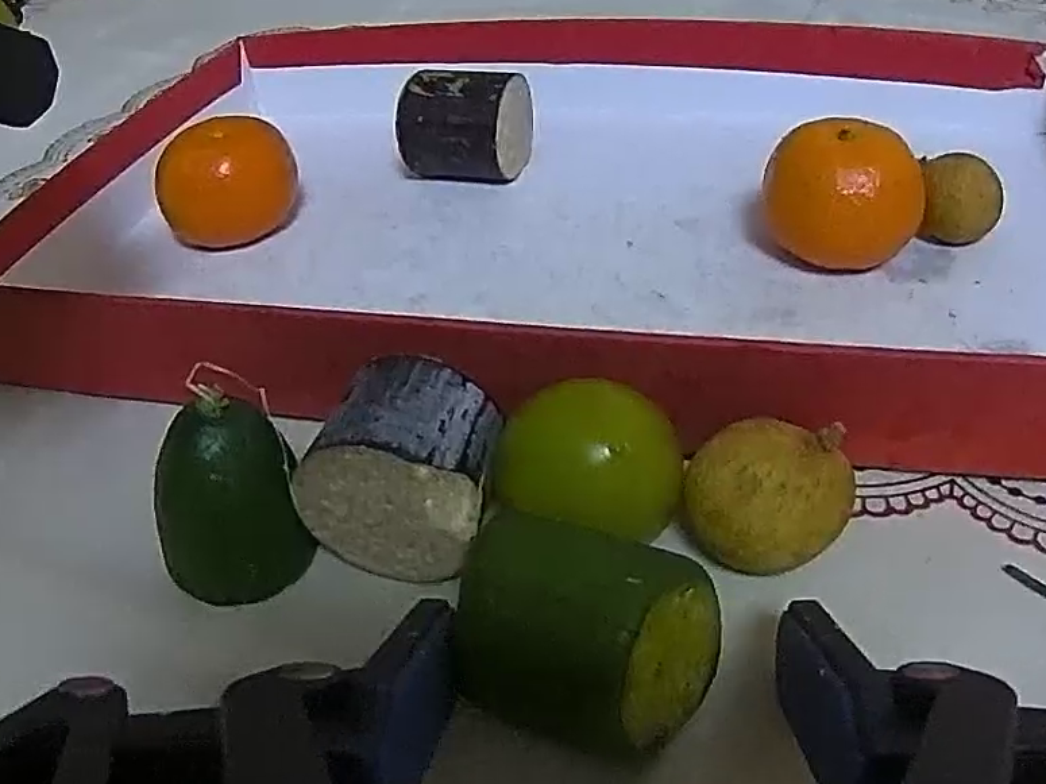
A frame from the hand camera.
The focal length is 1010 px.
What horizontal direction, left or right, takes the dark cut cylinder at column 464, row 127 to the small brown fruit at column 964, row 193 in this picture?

right

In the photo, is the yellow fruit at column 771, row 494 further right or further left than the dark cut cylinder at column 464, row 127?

right

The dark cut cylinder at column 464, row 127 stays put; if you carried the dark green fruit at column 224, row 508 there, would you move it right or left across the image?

right

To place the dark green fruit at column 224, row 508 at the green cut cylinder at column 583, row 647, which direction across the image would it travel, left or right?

right

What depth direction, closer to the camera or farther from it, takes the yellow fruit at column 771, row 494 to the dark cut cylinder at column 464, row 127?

farther

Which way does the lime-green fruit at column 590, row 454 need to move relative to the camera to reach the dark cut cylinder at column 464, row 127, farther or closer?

farther

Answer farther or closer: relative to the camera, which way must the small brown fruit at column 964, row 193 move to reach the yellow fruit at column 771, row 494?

closer

